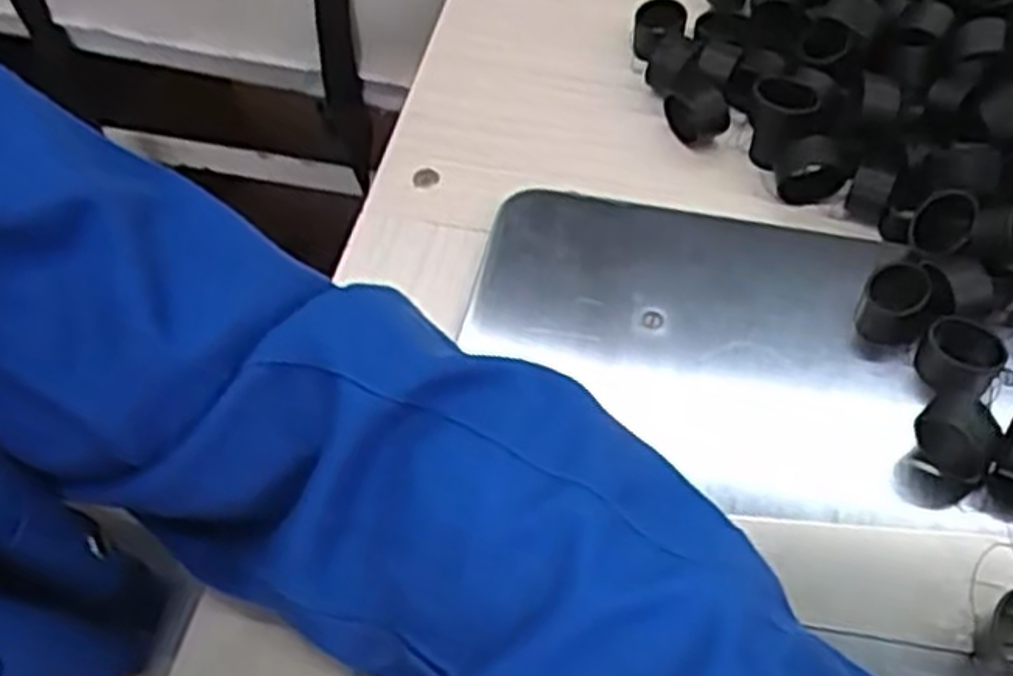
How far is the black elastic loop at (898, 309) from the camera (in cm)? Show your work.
Edge pixels: (894, 262), (894, 347)
True size ~ 3.6 cm
Size in the image = 347 - 262 = 85 px
Focal length ~ 990 px
Depth = focal length * true size / size in the image = 990 * 3.6 / 85 = 41.9 cm
